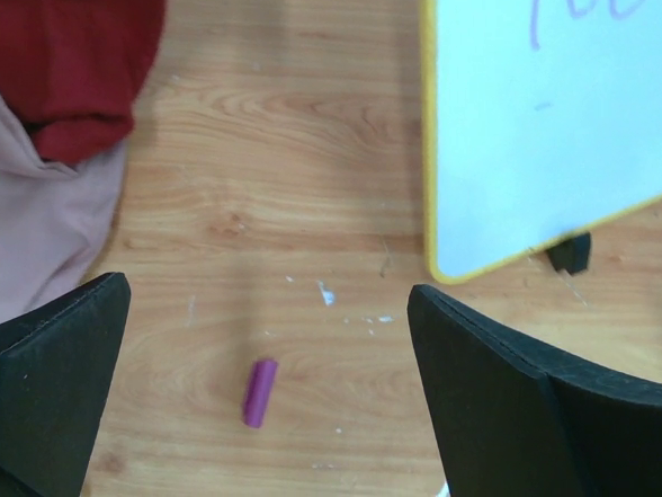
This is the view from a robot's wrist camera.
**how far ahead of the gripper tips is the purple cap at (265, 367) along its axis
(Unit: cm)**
About 5.1 centimeters

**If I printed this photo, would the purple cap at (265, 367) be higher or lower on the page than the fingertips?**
Lower

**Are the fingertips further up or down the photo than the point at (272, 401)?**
Up

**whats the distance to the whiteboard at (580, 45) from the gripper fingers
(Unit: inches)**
About 8.6 inches

